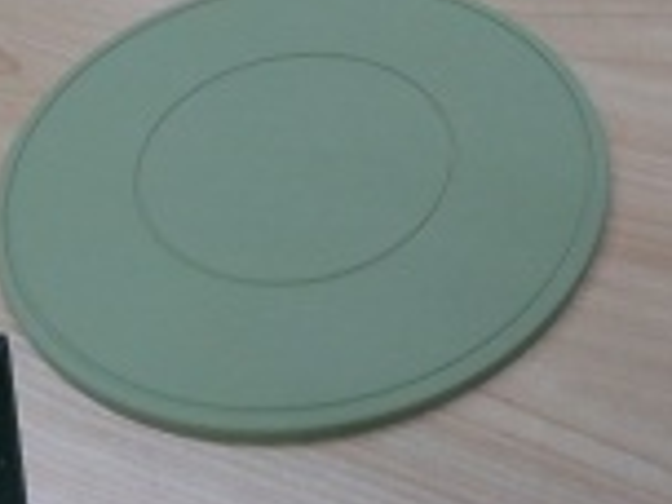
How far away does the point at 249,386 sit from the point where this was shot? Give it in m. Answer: 0.216 m from the camera.
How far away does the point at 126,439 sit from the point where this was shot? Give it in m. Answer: 0.214 m from the camera.
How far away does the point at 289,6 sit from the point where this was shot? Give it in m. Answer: 0.302 m from the camera.
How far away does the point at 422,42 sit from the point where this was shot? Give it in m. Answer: 0.284 m from the camera.
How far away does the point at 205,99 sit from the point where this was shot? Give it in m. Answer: 0.280 m from the camera.
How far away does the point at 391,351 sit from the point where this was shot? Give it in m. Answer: 0.218 m from the camera.
